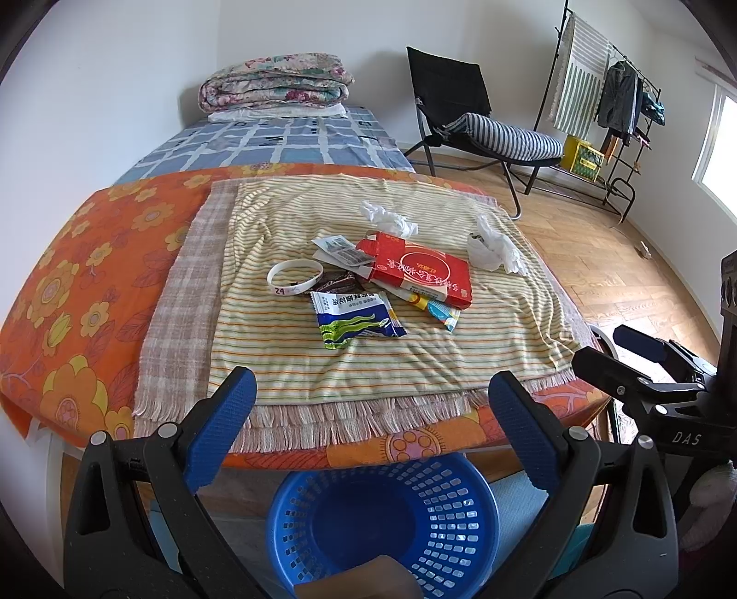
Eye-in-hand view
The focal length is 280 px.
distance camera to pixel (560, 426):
2.7 in
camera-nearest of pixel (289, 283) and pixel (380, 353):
pixel (380, 353)
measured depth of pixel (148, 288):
12.3 in
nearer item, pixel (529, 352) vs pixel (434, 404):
pixel (434, 404)
